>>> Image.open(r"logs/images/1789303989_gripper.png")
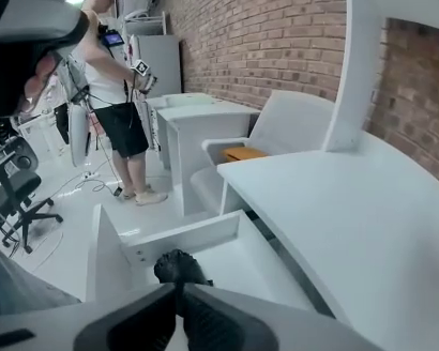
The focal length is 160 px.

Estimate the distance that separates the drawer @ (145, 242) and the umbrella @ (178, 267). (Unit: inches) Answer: Around 3.6 inches.
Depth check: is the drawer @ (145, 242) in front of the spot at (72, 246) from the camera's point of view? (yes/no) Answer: Yes
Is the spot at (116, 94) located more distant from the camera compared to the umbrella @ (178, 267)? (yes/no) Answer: Yes
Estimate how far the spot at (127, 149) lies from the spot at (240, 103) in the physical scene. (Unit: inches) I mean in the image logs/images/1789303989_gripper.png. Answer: Close to 33.9 inches.
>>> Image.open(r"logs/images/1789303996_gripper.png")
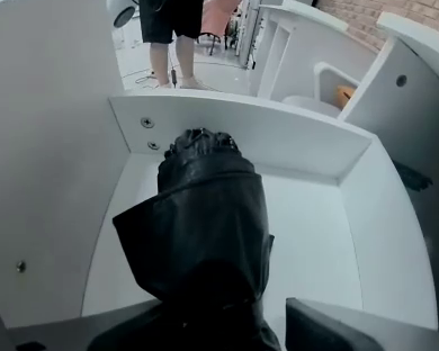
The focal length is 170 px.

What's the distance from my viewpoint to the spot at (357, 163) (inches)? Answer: Maybe 7.1 inches.
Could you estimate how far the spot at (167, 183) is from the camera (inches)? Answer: I'd say 4.4 inches.
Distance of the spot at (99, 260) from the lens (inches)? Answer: Approximately 5.0 inches.
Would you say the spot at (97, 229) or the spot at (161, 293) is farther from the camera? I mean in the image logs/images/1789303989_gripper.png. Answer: That's the spot at (97, 229).
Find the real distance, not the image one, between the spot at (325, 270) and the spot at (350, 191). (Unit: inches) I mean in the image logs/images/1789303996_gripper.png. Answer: Roughly 4.2 inches.
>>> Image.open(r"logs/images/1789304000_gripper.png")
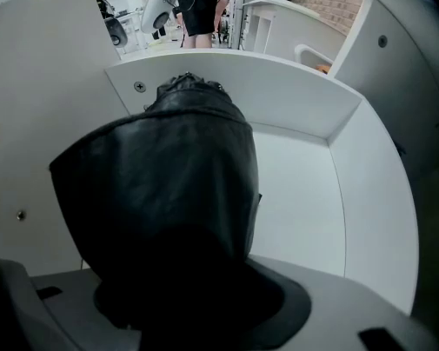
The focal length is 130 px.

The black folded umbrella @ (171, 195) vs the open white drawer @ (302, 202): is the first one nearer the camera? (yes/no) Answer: Yes
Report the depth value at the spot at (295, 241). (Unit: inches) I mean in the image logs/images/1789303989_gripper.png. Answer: 7.1 inches or so.
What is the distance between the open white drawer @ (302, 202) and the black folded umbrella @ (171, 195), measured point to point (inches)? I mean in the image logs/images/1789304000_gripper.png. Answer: They're about 5.0 inches apart.
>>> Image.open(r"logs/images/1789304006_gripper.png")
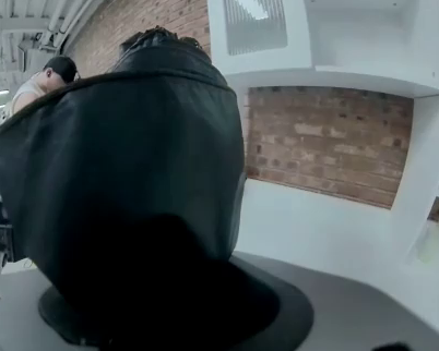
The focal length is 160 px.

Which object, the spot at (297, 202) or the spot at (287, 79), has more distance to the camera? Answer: The spot at (297, 202) is the more distant one.
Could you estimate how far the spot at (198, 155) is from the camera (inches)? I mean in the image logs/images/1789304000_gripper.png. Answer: 2.9 inches.
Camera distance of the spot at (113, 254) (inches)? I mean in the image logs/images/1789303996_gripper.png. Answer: It's roughly 5.2 inches from the lens.
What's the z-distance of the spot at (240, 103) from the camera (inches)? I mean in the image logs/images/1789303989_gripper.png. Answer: The camera is 48.0 inches from the spot at (240, 103).
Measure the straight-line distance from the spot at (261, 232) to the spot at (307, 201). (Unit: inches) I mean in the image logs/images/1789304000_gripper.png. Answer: About 2.4 inches apart.
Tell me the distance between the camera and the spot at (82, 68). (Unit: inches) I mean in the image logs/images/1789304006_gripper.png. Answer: 54.4 inches, roughly.
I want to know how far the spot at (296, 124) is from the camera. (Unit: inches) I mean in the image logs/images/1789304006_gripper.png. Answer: About 28.0 inches.
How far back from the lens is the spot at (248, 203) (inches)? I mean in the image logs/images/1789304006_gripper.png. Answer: Approximately 28.6 inches.
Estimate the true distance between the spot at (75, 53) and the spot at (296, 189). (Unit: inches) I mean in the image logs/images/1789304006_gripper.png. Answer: Approximately 116.9 inches.
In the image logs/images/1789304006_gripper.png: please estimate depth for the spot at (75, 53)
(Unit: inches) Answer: The camera is 55.2 inches from the spot at (75, 53).
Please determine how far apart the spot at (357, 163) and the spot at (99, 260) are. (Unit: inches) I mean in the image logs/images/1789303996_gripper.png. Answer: Around 11.9 inches, point to point.
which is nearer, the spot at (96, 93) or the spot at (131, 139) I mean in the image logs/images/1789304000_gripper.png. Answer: The closer one is the spot at (131, 139).
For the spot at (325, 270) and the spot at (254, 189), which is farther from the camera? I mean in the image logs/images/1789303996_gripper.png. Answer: It would be the spot at (325, 270).
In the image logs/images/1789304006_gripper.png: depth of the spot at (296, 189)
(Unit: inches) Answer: Depth: 28.6 inches.
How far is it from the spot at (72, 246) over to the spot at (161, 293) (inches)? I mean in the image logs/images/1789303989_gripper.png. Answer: That's roughly 51.2 inches.
